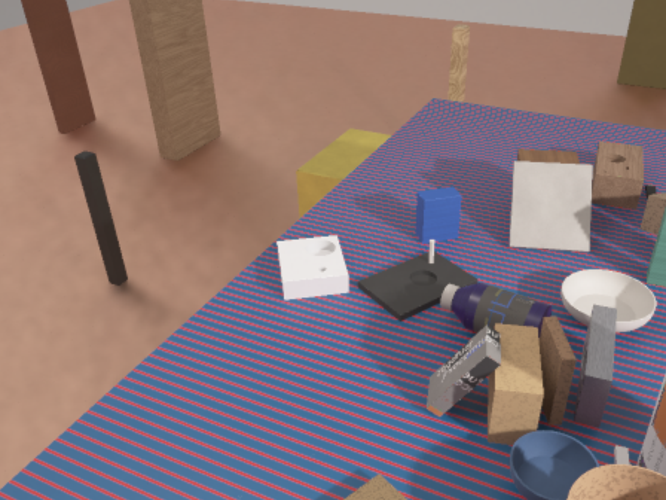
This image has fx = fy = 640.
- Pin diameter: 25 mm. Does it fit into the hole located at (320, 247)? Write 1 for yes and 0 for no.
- 1
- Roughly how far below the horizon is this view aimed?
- approximately 32°
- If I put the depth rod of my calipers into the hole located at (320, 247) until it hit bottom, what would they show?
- approximately 15 mm
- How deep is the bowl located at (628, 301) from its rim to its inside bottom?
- approximately 25 mm
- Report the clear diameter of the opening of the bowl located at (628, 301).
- approximately 100 mm
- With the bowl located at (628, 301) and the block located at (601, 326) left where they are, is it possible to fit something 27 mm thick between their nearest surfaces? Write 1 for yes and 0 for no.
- 0
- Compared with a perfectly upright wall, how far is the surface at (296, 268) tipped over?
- approximately 90°
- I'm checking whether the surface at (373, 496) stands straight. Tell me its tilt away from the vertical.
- approximately 90°
